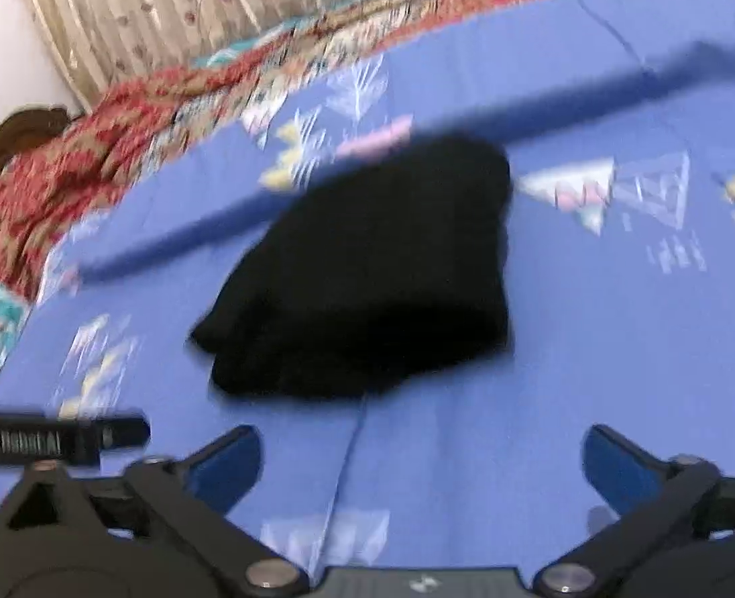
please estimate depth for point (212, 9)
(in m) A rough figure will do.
1.10 m

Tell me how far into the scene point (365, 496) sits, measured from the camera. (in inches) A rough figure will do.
9 in

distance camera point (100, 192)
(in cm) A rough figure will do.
83 cm

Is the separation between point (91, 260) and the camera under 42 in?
yes

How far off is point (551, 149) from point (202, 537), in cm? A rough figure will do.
41 cm

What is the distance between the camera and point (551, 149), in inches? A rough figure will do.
16 in

